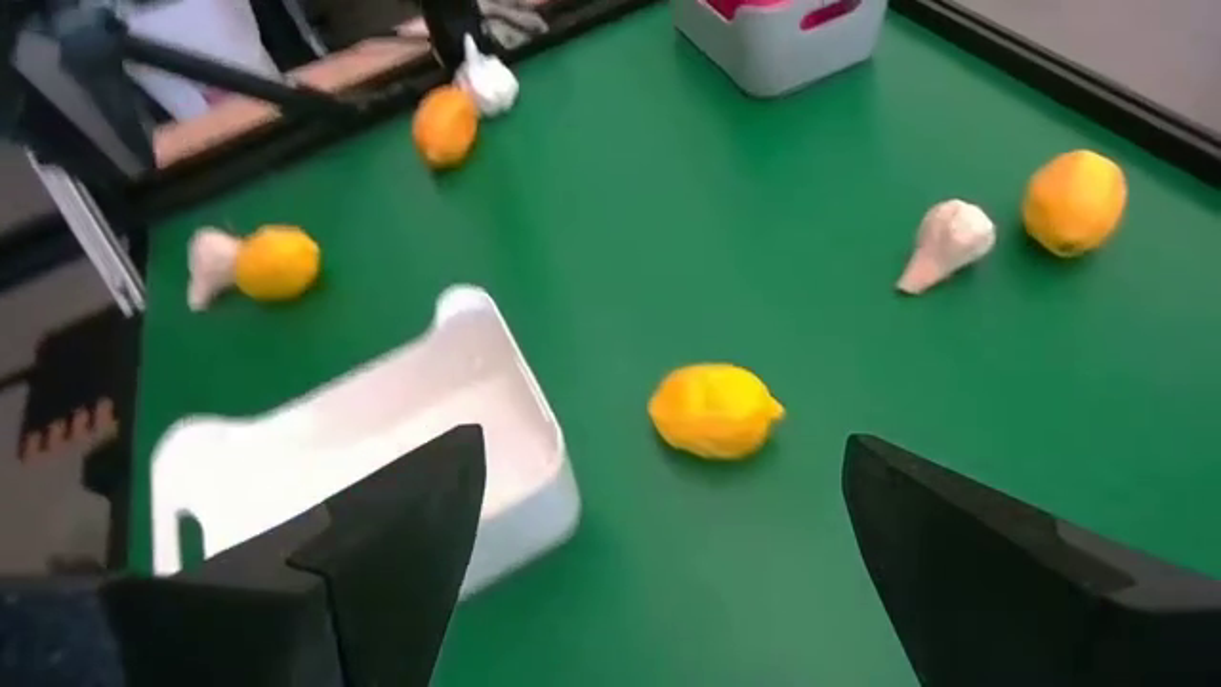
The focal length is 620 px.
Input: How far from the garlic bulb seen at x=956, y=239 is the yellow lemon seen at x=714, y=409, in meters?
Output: 0.185 meters
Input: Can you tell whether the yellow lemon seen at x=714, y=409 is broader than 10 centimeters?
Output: nope
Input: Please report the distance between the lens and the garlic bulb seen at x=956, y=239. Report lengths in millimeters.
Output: 367 millimeters
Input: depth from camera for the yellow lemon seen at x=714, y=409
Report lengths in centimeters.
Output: 32.2 centimeters
